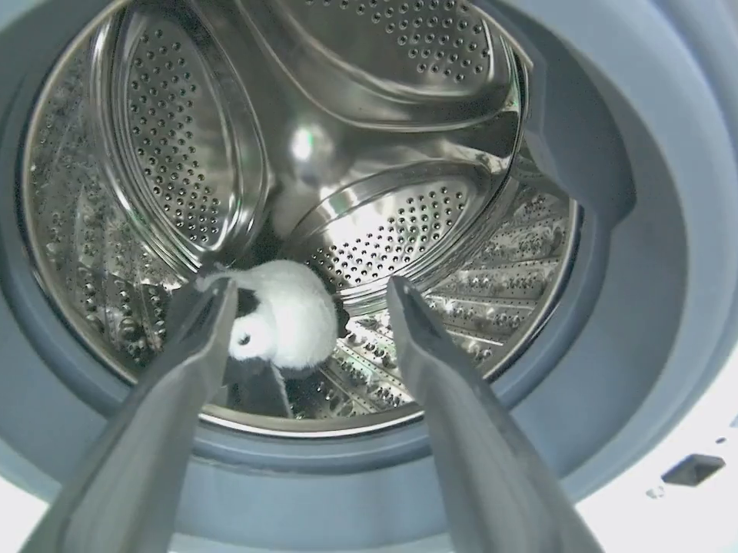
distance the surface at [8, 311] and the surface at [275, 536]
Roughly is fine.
20 cm
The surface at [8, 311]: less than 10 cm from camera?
No
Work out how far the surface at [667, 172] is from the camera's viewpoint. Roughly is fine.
11 cm
